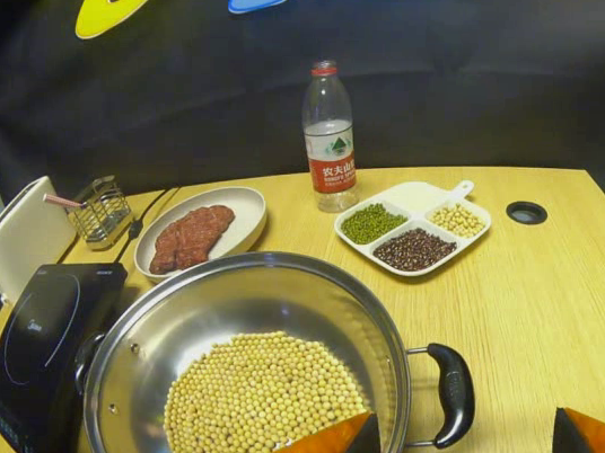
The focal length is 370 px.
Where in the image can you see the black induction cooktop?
(43, 340)

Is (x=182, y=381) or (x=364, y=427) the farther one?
(x=182, y=381)

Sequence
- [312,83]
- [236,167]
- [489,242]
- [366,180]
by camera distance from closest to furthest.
[489,242] → [312,83] → [366,180] → [236,167]

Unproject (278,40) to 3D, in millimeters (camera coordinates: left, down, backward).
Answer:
(75, -332, -517)

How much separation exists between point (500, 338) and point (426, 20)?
19.31 inches

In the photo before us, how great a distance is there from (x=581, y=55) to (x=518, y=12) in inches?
4.80

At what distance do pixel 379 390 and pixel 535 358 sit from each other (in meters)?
0.135

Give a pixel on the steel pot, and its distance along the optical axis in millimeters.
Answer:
[226,309], 351 millimeters

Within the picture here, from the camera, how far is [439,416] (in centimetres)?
21.8

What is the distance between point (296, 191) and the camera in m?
0.593

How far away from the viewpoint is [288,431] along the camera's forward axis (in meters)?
0.248

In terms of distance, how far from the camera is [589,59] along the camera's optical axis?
361 mm

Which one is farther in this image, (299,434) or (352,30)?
(352,30)

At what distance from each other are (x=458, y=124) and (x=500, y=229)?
0.225 meters

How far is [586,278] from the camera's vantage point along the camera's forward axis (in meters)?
0.279

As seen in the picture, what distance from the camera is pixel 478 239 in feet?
1.251

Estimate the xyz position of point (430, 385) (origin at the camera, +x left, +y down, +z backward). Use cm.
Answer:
(-9.2, 14.3, -24.5)

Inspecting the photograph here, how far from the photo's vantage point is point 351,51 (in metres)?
0.498

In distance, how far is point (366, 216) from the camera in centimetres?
45.9
